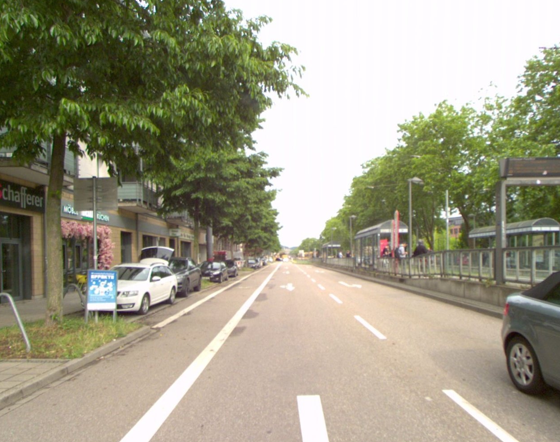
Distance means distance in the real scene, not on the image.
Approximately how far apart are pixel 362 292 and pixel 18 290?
13296 mm

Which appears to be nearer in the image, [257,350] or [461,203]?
[257,350]

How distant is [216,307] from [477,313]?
832 cm

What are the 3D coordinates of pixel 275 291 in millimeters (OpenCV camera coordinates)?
(-242, 3503, 19444)

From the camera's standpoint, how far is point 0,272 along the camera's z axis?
13302 millimetres

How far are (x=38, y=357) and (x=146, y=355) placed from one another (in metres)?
1.69

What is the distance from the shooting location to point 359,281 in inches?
954

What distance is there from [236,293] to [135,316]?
7.44 meters

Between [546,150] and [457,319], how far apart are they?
85.2 feet

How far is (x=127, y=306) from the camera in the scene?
432 inches

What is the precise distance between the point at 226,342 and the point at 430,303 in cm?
760

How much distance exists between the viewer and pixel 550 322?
12.5 ft

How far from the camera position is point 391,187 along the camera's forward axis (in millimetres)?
57096

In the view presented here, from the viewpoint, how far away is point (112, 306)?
355 inches

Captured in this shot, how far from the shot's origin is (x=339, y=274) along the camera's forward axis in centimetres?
3285

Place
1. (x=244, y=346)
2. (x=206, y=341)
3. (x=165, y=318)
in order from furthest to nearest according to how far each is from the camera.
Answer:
(x=165, y=318) → (x=206, y=341) → (x=244, y=346)

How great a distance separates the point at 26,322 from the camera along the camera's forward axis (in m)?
10.3

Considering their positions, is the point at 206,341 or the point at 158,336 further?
the point at 158,336

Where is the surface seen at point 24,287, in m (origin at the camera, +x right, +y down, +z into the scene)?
(-9.02, 2.42, 14.29)

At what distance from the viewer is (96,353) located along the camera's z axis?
6874 mm

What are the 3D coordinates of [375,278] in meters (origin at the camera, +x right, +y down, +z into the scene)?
(5.69, 3.53, 24.00)

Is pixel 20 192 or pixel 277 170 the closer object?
pixel 20 192

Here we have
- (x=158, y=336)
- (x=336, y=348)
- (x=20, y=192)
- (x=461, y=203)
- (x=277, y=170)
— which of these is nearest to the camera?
(x=336, y=348)
